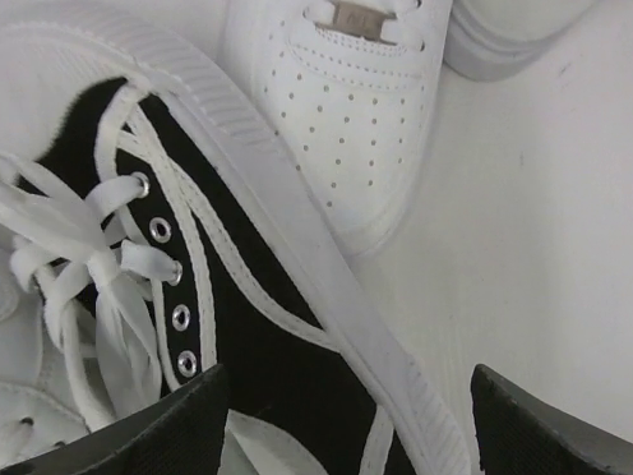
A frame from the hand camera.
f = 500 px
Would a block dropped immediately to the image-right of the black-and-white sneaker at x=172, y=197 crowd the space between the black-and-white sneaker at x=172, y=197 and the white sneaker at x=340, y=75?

yes

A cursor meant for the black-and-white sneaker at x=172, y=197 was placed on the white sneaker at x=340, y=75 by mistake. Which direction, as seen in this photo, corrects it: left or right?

left

